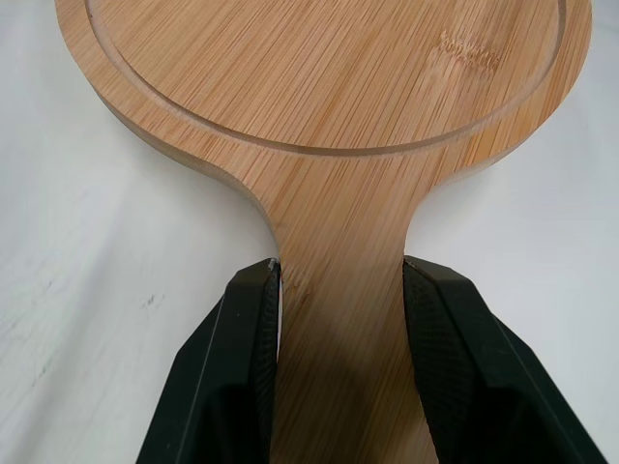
Tell me if the surface at (x=316, y=234) is nearer to the camera than 64 millimetres.
(A) Yes
(B) No
B
So how far is the surface at (x=326, y=221) from the surface at (x=396, y=123)?
(A) 81 millimetres
(B) 18 millimetres
(C) 8 millimetres
(D) 38 millimetres
D
Tell me how far into the scene the surface at (x=274, y=119) sits, measured from the camera.
(A) 108 millimetres
(B) 411 millimetres
(C) 211 millimetres
(D) 56 millimetres
A
Which lies at the greater depth: the surface at (x=326, y=221) or the surface at (x=205, y=262)?
(A) the surface at (x=205, y=262)
(B) the surface at (x=326, y=221)
A
Is the surface at (x=217, y=27) out past 90 millimetres from the camera?
(A) Yes
(B) No
A
Estimate how far the surface at (x=316, y=234) lies from the surface at (x=274, y=119) in the physical scene.
(A) 38 millimetres
(B) 71 millimetres
(C) 20 millimetres
(D) 134 millimetres
A
